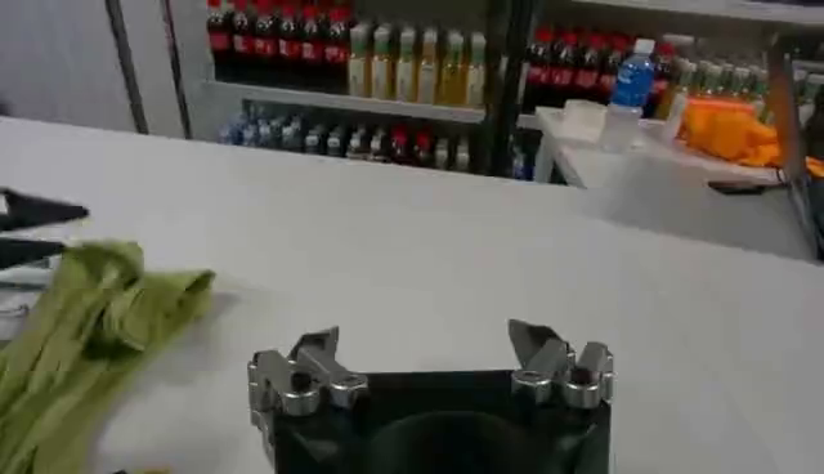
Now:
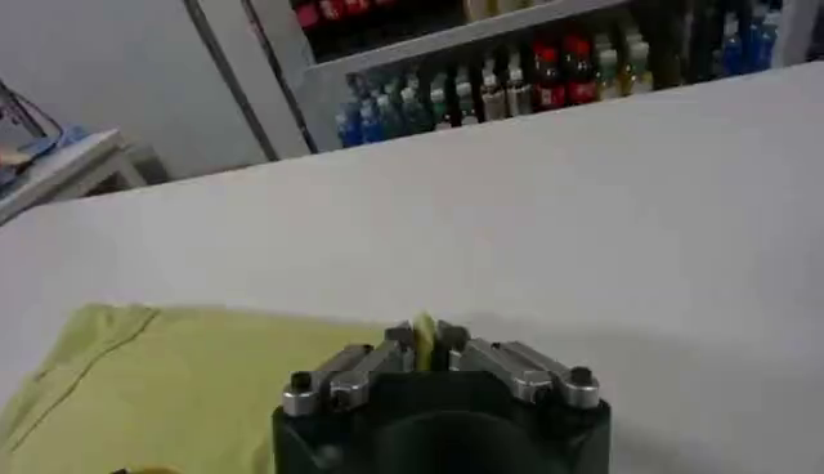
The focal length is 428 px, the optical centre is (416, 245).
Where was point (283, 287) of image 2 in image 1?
[132, 204]
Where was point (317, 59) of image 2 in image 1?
[217, 78]
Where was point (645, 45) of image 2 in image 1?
[467, 156]
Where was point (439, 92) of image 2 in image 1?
[314, 138]
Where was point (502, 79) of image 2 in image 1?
[366, 145]
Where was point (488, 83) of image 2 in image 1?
[354, 144]
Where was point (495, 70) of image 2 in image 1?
[363, 137]
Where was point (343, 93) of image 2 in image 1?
[233, 113]
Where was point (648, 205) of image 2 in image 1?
[357, 211]
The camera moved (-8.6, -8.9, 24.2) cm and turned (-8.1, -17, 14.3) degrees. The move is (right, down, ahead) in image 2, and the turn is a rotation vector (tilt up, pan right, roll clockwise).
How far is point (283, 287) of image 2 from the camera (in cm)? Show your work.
Same point in image 1: (132, 204)
Lens distortion: small
Corrected for the turn = (132, 204) rotated by (8.1, 17, -14.3) degrees = (278, 200)
Shift in y = 200 - 287 = -87 px
Pixels from centre = 200 - 245 = -45 px
Depth = (focal length * move down - pixels from centre * move ahead) / shift = (428 * (-8.9) - (-45) * 24.2) / (-87) = (-3809.2 - (-1089)) / (-87) = -2720.2 / (-87) = 31.3 cm
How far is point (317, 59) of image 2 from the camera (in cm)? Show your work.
Same point in image 1: (217, 78)
Lens distortion: small
Corrected for the turn = (217, 78) rotated by (8.1, 17, -14.3) degrees = (309, 63)
Shift in x = 309 - 317 = -8 px, too small to triangulate
Depth by eye ~ 118.4 cm
